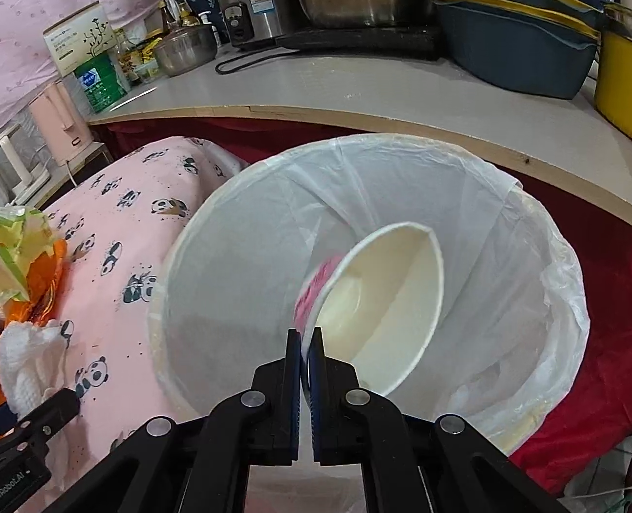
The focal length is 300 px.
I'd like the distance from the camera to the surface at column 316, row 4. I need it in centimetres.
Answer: 37.3cm from the camera.
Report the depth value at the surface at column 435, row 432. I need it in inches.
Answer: Looks like 2.5in.
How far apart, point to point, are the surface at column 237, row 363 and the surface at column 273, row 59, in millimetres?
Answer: ~516mm
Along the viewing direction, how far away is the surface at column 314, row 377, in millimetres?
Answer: I'd say 91mm.
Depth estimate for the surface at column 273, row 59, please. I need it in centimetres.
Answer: Roughly 46.9cm from the viewpoint.
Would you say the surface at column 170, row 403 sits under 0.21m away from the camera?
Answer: yes
